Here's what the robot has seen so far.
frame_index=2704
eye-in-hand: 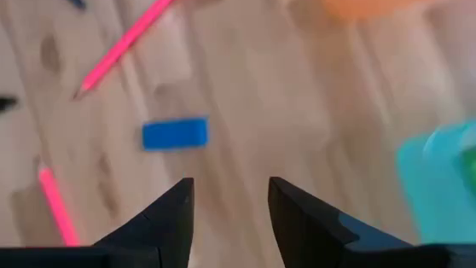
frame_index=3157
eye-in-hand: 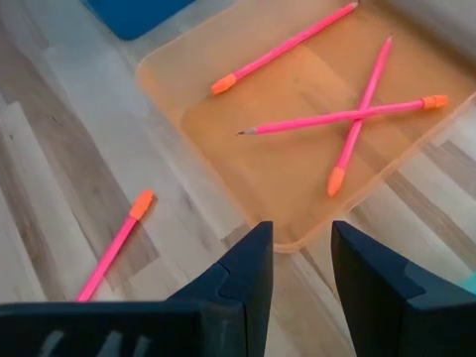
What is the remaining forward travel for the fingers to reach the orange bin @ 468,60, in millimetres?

220 millimetres

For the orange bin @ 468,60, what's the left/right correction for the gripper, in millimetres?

right 167 millimetres

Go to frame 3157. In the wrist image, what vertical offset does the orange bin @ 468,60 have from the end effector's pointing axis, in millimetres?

up 56 millimetres

